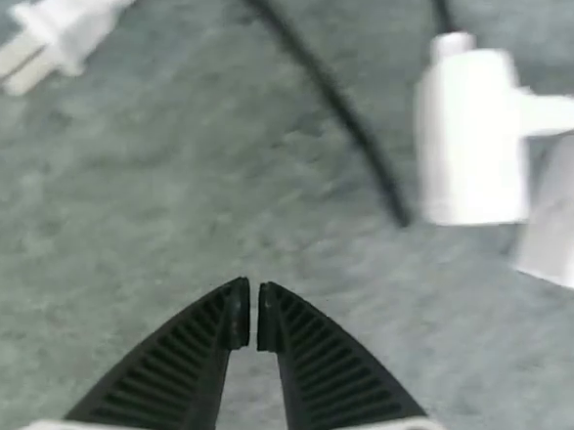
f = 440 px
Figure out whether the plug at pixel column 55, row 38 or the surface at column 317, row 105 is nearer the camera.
the plug at pixel column 55, row 38
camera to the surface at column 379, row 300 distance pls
about 6.2 inches
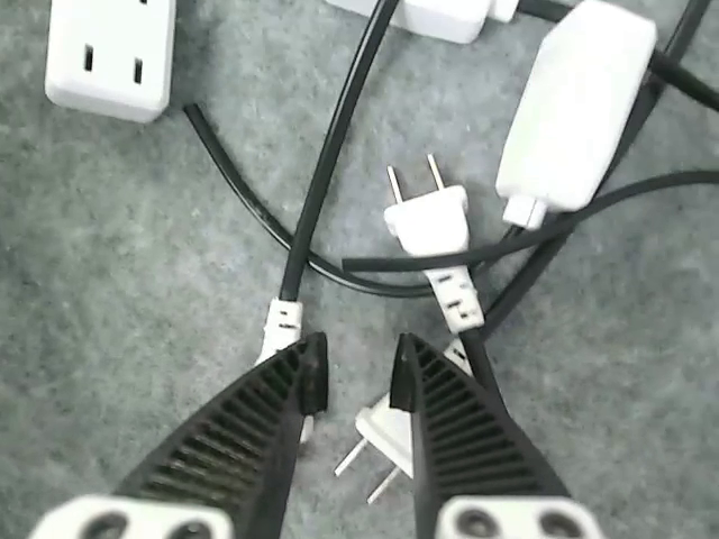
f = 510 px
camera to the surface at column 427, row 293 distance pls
about 5.8 inches
